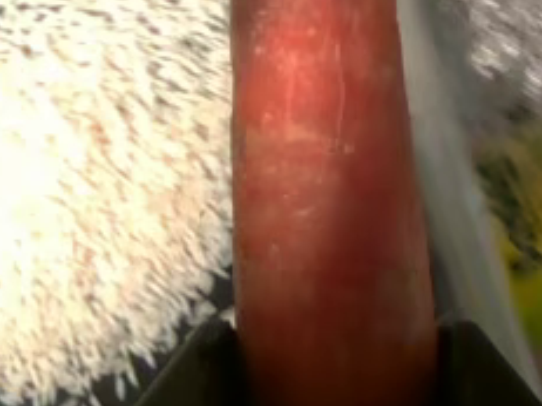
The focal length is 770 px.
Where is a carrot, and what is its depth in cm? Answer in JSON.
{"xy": [329, 224], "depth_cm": 8.3}
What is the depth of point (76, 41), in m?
0.239
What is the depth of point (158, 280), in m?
0.246
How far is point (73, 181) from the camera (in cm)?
24.0
